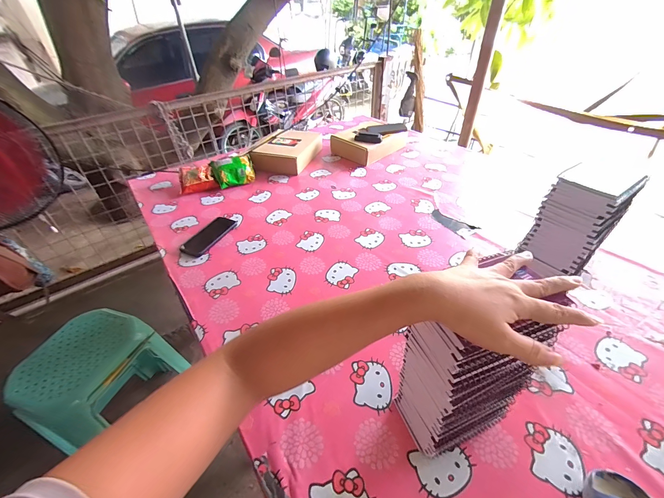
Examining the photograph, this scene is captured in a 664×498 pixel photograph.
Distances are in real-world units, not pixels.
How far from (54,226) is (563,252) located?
155.8 cm

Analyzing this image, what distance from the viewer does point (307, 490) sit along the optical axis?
1.332ft

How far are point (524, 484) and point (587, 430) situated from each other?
14.3 cm

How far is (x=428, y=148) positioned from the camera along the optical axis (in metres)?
1.290

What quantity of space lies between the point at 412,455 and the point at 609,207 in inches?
18.80

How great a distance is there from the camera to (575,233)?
1.606ft

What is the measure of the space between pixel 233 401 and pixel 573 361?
0.605 meters

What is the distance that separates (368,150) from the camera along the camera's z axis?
1127mm

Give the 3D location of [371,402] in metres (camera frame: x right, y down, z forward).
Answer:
(0.067, 0.258, 0.493)

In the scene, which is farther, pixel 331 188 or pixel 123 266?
pixel 123 266

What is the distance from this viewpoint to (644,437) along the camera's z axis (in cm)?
44.2

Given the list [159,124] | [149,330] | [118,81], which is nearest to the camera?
[149,330]

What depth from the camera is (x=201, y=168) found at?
1062 millimetres

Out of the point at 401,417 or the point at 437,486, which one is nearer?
the point at 437,486

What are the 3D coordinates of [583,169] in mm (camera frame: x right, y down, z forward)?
(1144, -363, 1328)

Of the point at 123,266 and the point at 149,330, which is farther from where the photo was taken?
the point at 123,266

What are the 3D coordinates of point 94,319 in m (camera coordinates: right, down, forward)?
(-0.793, 0.236, 0.975)

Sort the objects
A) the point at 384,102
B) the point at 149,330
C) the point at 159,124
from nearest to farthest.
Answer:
the point at 149,330
the point at 159,124
the point at 384,102

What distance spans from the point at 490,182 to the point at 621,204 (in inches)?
25.69

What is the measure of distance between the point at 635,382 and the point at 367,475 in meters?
0.488

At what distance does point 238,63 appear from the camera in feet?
6.905

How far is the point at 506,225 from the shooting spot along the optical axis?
2.760 ft

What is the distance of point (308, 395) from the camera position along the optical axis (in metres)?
0.504
